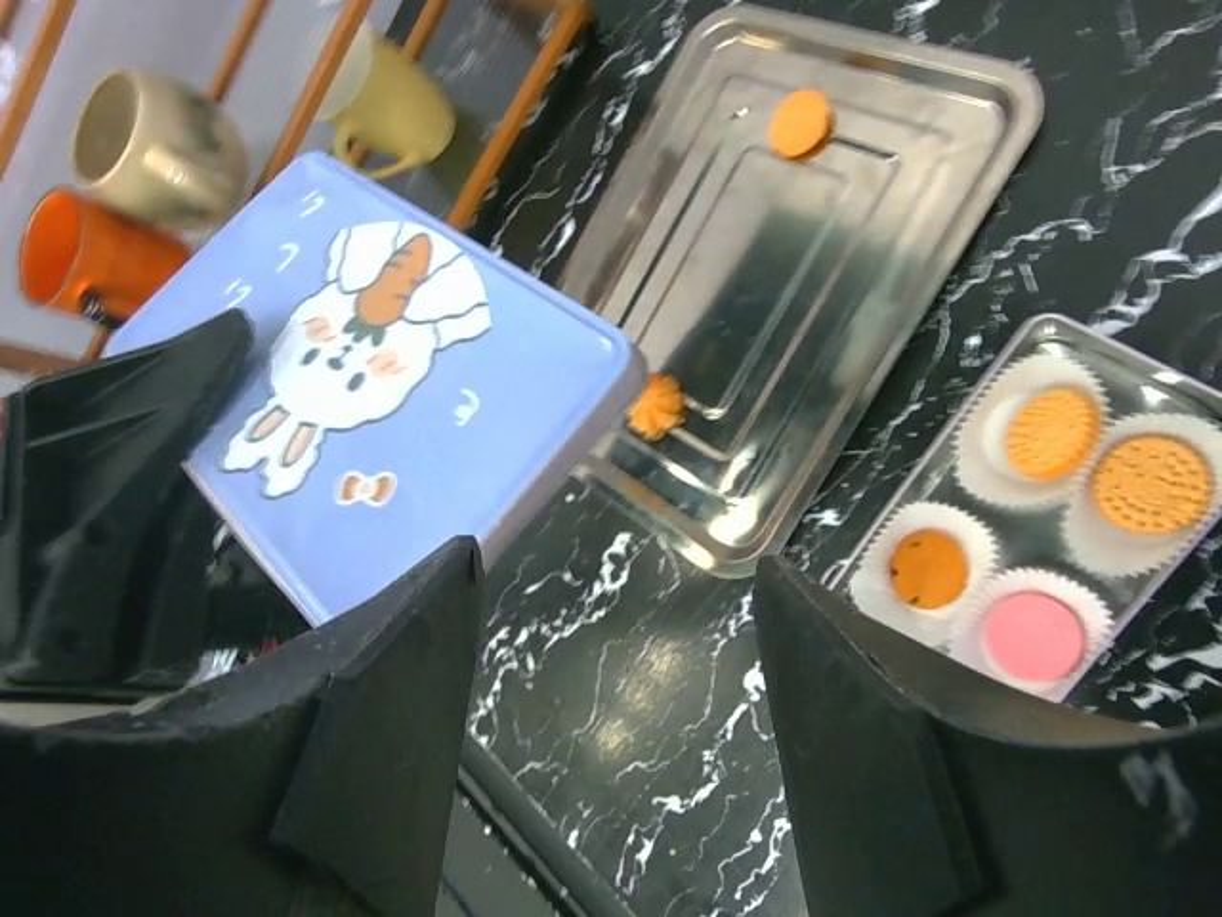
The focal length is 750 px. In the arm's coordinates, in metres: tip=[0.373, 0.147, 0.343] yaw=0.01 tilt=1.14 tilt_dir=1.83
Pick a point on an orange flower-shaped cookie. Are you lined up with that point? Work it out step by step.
Orange flower-shaped cookie: pixel (655, 415)
Where the gripper would land if lowered straight down: (894, 600)
Error right in the image: about -0.145 m
Error up in the image: about 0.129 m
Image right, in the arm's axes = (cos(yaw), sin(yaw)) = (cos(0.01), sin(0.01)) = (1.000, 0.010)
Image up, in the arm's axes = (-sin(yaw), cos(yaw)) = (-0.010, 1.000)
Move = error right * image right + error up * image up = -0.145 * (1.000, 0.010) + 0.129 * (-0.010, 1.000) = (-0.146, 0.128) m
Target = tip + move = (0.373, 0.147) + (-0.146, 0.128) = (0.227, 0.275) m
Length of the move = sqrt((-0.146)^2 + 0.128^2) = 0.194 m
Lined up (within 0.02 m)? 0.194 >= 0.02, so no
